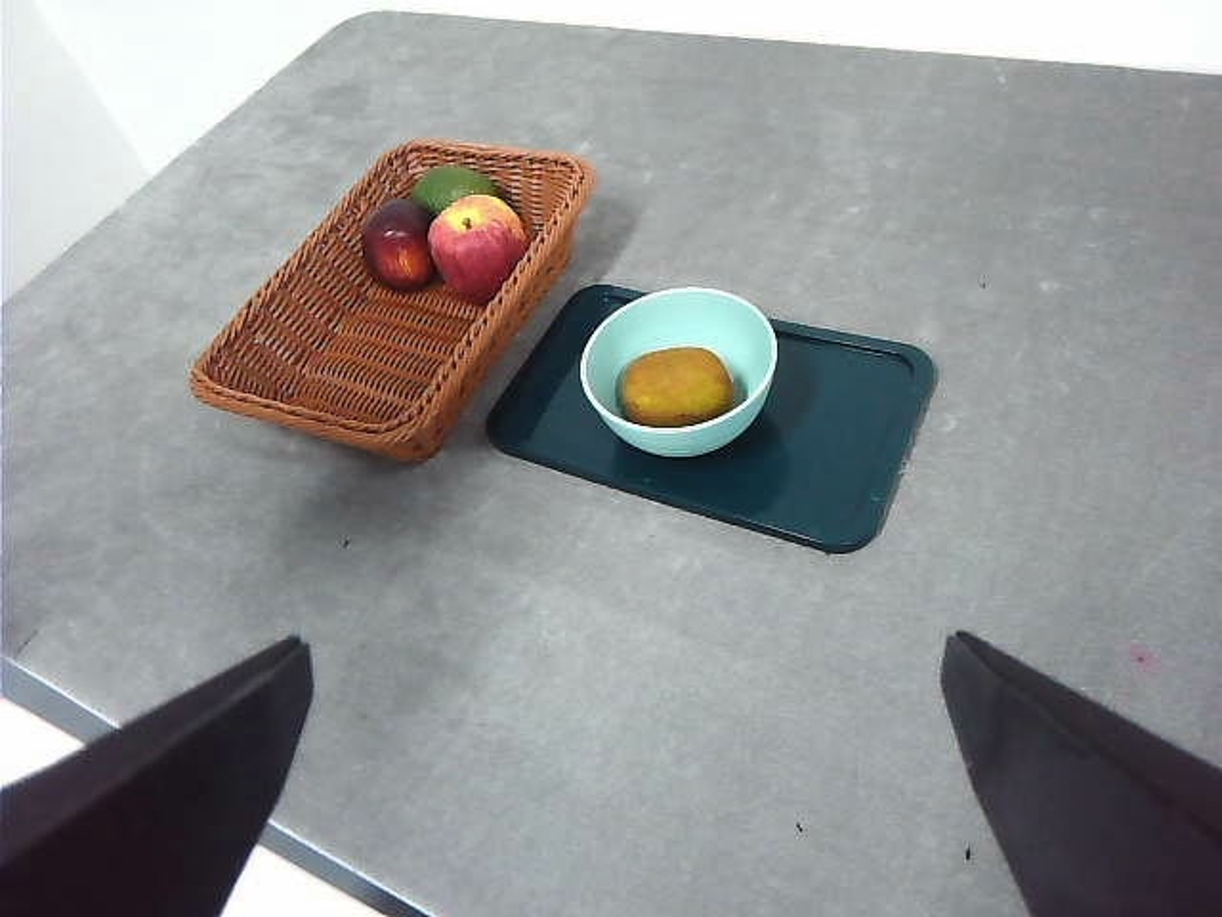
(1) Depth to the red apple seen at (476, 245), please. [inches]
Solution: 23.9 inches
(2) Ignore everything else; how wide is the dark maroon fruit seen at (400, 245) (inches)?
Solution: 2.0 inches
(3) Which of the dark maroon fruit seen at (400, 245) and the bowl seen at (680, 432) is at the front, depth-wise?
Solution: the bowl
